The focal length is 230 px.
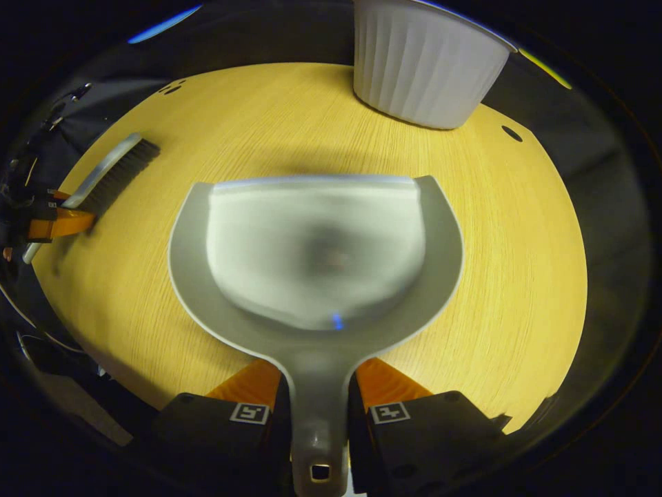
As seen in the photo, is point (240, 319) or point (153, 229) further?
point (153, 229)

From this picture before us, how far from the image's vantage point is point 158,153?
211 mm

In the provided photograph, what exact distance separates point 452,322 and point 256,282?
0.533 feet

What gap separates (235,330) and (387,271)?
11.8 cm

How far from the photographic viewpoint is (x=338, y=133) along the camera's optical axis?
218 mm

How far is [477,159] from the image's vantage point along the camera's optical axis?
21.6 centimetres

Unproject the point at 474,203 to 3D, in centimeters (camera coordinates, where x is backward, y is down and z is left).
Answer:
(-19.3, -5.4, -15.1)

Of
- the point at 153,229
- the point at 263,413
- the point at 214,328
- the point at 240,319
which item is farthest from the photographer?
the point at 153,229

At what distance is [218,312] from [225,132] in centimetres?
24.2

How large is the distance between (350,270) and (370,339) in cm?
6.0

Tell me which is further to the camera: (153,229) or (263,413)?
(153,229)

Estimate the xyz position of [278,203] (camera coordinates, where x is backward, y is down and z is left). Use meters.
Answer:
(-0.176, -0.042, 0.043)

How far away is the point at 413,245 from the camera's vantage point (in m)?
0.168

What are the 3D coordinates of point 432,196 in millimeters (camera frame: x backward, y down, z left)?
(-162, -48, -83)

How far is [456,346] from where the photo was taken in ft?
0.479

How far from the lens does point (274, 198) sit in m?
0.176

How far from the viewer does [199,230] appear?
6.20 inches

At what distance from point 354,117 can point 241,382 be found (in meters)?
0.308

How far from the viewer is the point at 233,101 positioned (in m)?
0.247

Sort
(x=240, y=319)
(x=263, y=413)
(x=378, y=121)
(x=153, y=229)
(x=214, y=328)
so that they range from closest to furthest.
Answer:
(x=263, y=413)
(x=214, y=328)
(x=240, y=319)
(x=153, y=229)
(x=378, y=121)

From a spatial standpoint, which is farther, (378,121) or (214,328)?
(378,121)

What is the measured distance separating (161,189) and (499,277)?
378mm

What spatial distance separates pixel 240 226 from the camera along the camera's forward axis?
0.171 metres
